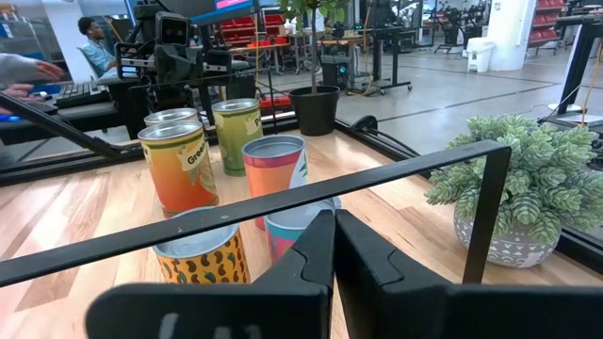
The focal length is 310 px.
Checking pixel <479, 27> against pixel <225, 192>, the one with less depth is pixel <225, 192>.
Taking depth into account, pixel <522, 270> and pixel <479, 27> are 5476mm apart.
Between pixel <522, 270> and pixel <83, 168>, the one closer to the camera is pixel <522, 270>.
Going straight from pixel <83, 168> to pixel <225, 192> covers 374mm.
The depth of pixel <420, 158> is 131mm.
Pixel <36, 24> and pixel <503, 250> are 4711mm apart.
